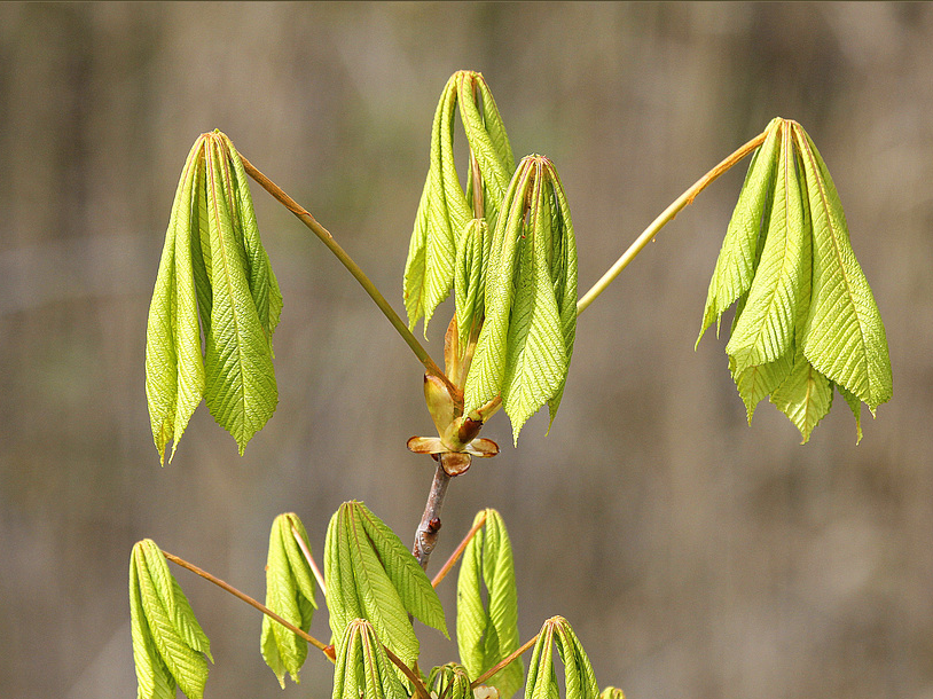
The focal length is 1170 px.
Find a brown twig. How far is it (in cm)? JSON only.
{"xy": [667, 219], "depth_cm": 31.3}
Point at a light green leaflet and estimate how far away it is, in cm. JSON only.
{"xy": [212, 304], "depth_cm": 28.5}
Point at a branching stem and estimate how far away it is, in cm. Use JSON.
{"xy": [347, 266], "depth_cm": 29.9}
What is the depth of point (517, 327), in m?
0.274
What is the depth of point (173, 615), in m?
0.333
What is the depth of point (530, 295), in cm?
27.4
